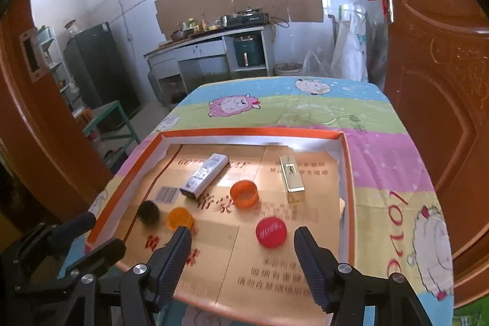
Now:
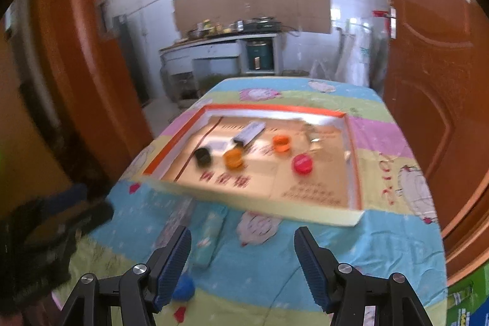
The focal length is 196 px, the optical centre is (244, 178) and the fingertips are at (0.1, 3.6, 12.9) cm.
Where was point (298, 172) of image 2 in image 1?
[264, 245]
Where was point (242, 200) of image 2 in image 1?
[184, 289]
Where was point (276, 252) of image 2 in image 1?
out of view
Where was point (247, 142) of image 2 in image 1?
[200, 191]
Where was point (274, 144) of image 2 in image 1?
[234, 197]
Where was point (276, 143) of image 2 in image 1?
[237, 195]
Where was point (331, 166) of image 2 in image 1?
[315, 230]
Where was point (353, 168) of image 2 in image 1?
[348, 231]
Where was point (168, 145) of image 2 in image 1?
[115, 196]
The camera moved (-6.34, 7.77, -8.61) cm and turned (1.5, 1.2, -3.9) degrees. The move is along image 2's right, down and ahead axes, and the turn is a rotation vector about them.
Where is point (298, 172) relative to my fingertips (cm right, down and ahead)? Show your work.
Match in image 1: (264, 245)
Lens distortion: small
Corrected for the turn = (264, 245) rotated by (-1.5, -1.2, 3.9) degrees = (255, 252)
Parallax in y = 252 - 172 = 80 px
Pixels from centre = 252 - 178 = 74 px
Depth = (focal length * move down - pixels from centre * move ahead) / parallax = (196 * 7.77 - 74 * (-8.61)) / 80 = (1522.92 - (-637.14)) / 80 = 2160.06 / 80 = 27.0 cm
Right of the camera: about 7.7 cm
Down from the camera: about -0.9 cm
Offset = (right, down, depth) - fingertips = (7.7, -0.9, 27.0) - (0.1, 3.6, 12.9) = (7.6, -4.5, 14.1) cm
Between the fingers? no
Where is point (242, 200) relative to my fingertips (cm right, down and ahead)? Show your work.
Match in image 1: (184, 289)
Lens distortion: too large to triangulate
Depth by eye: about 22.3 cm
Right of the camera = (x - centre x) * depth / focal length = (242 - 244) * 22.3 / 196 = -0.2 cm
Down from the camera = (y - centre y) * depth / focal length = (200 - 178) * 22.3 / 196 = 2.5 cm
Offset = (right, down, depth) - fingertips = (-0.2, 2.5, 22.3) - (0.1, 3.6, 12.9) = (-0.3, -1.1, 9.4) cm
Between the fingers? no
